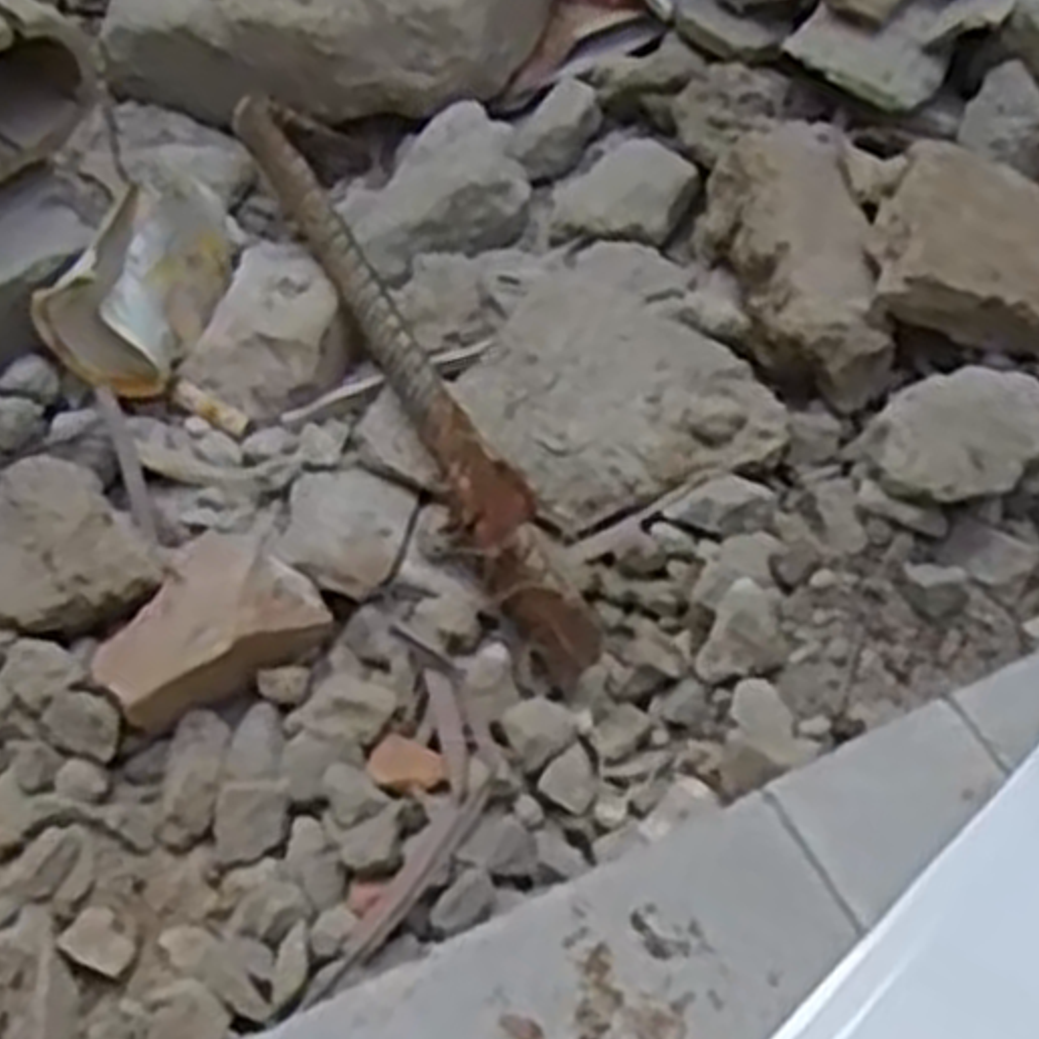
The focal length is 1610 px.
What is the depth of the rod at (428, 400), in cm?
63.0
